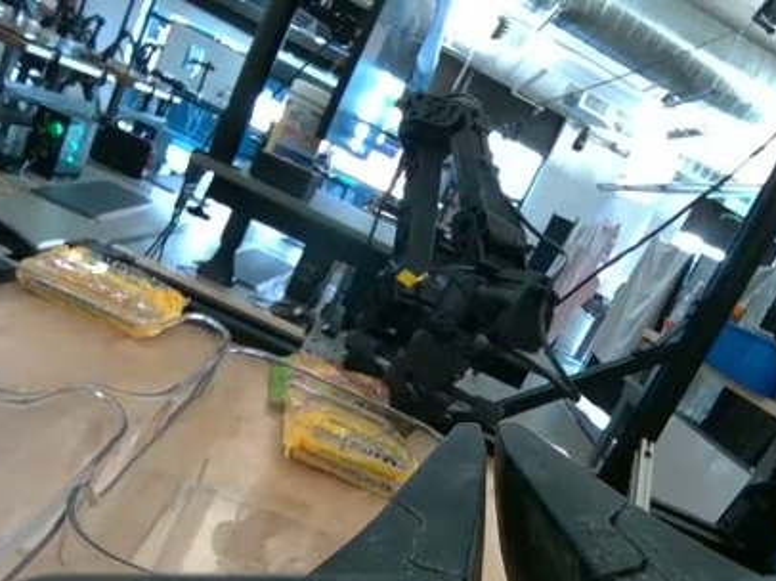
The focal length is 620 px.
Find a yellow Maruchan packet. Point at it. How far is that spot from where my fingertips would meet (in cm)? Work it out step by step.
Where the fingertips would meet: pixel (490, 458), depth ~ 11.0 cm
Yellow Maruchan packet: pixel (94, 285), depth ~ 61.8 cm
Ahead = object depth - fingertip depth = 61.8 - 11.0 = 50.8 cm
Right of the fingertips ~ -35.1 cm
Down from the fingertips ~ -8.4 cm
Straight-line distance = sqrt(ahead**2 + right**2 + down**2) = sqrt(50.8**2 + (-35.1)**2 + (-8.4)**2) = 62.3 cm
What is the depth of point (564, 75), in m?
4.886
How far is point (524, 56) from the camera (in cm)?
487.7
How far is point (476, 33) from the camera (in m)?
4.854
